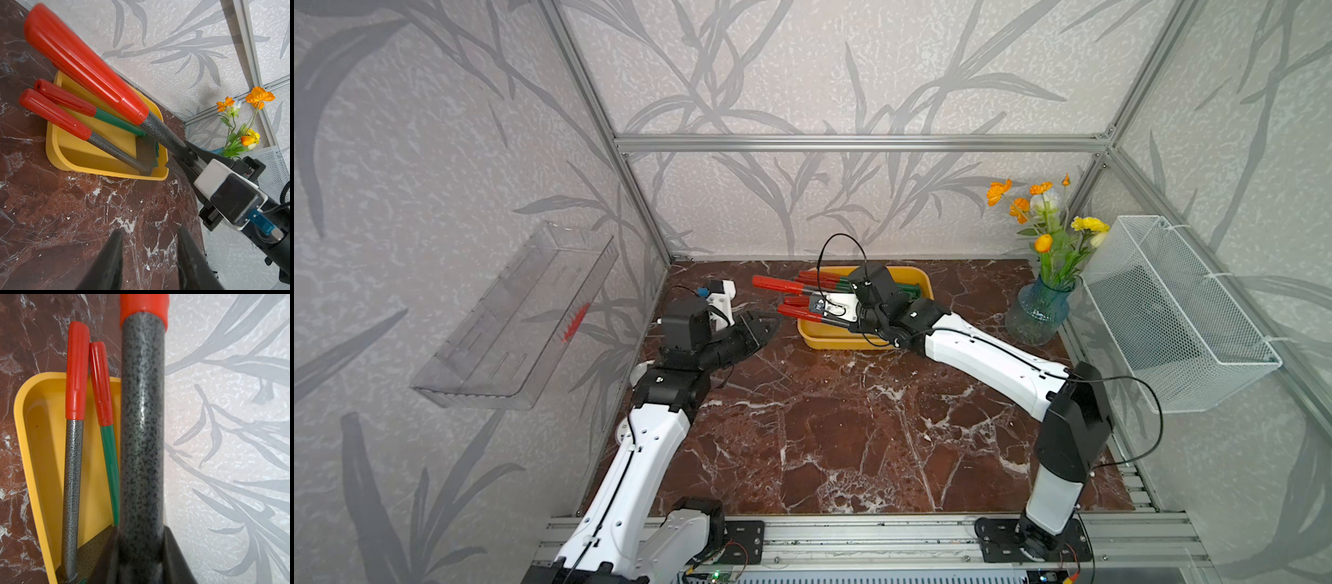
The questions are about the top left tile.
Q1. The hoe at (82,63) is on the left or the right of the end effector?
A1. left

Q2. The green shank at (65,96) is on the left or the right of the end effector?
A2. left

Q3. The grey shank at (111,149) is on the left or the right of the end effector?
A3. left

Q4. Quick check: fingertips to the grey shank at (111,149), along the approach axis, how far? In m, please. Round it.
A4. 0.25 m

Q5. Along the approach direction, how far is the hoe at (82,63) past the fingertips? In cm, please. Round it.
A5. 7 cm

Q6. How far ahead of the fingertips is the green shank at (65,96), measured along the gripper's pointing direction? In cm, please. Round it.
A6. 21 cm

